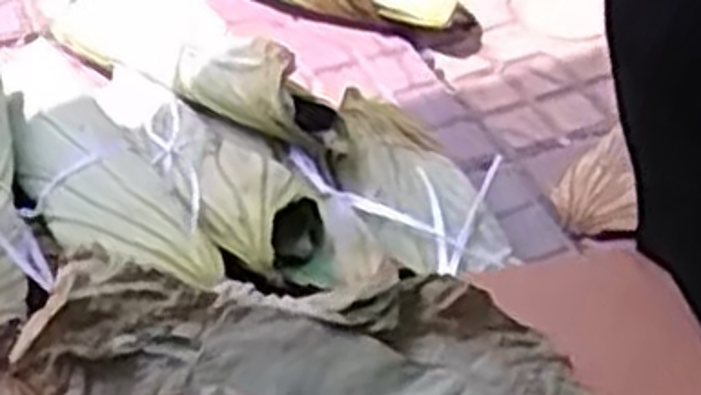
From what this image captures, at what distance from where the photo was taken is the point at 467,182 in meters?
0.943

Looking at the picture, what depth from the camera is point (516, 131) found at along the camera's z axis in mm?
1041

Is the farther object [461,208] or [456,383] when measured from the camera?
[461,208]

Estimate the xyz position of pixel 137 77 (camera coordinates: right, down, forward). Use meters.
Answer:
(-0.167, -0.094, 0.997)

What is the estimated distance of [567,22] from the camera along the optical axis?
114.8 centimetres

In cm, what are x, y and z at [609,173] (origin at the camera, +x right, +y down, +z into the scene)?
(19.5, -1.9, 99.3)

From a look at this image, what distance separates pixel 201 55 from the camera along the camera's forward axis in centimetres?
97.6

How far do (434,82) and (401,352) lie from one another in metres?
0.601

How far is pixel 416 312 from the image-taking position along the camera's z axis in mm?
516

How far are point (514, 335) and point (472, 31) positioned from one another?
654 millimetres

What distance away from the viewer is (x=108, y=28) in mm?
1065

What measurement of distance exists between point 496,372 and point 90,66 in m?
0.632

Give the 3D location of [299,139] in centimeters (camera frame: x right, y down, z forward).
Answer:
(-3.7, -4.2, 92.8)

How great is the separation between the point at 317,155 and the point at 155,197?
12.8 cm

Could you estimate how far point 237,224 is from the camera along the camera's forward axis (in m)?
0.840

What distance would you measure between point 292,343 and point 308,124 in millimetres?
456

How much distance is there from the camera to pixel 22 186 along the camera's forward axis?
2.839 feet

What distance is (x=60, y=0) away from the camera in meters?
1.096

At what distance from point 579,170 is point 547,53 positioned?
0.148 meters
